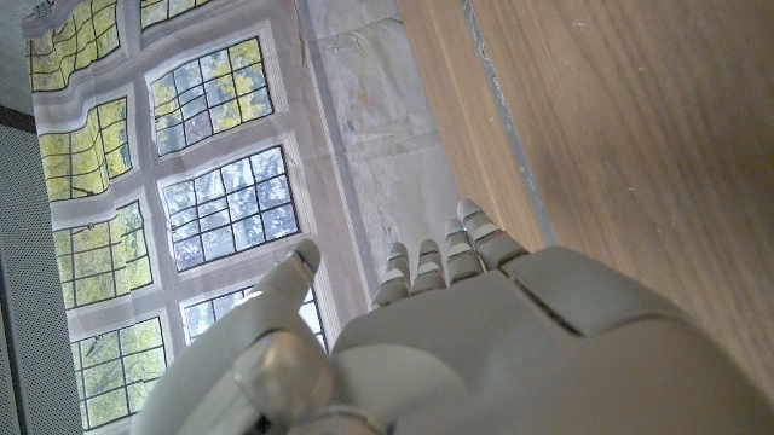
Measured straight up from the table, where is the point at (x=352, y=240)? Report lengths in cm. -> 21.1 cm
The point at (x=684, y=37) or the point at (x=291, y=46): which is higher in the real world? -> the point at (x=291, y=46)
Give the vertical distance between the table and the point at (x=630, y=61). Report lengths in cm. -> 0.0 cm
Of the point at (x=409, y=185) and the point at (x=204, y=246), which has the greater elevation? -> the point at (x=204, y=246)
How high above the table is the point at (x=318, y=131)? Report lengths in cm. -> 21.7 cm
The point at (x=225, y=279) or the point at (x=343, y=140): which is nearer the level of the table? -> the point at (x=343, y=140)
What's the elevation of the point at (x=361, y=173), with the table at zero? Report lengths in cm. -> 16.1 cm
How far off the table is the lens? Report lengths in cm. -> 11.9 cm
